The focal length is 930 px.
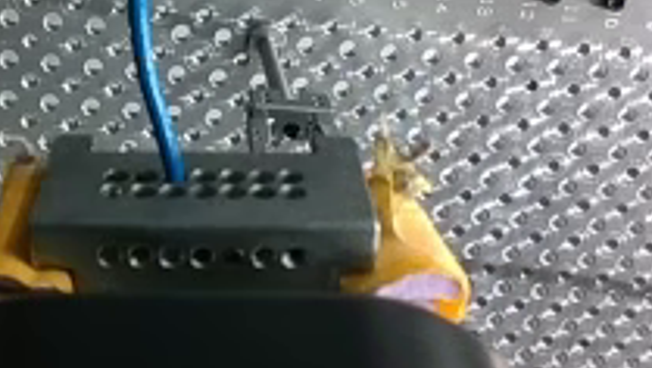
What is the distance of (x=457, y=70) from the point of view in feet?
1.501

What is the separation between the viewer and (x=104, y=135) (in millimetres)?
448

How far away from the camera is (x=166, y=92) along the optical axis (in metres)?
0.442

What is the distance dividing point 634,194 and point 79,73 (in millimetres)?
286

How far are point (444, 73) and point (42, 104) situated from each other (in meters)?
0.194

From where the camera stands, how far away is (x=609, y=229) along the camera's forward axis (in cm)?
50.8

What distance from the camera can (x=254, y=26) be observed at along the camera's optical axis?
43.4 centimetres

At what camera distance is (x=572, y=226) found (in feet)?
1.656

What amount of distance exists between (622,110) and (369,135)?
0.123m

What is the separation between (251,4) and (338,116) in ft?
0.235

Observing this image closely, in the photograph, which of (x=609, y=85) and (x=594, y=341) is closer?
(x=609, y=85)

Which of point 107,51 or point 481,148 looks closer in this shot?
point 107,51

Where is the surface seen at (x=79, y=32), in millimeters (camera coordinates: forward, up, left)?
(424, 71, 115)

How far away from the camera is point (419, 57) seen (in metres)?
0.452

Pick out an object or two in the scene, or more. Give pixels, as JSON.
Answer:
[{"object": "grey connector", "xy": [198, 204]}]

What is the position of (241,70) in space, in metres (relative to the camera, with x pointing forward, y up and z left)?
(0.442, 0.054, 0.040)

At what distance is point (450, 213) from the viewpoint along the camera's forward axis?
493 millimetres
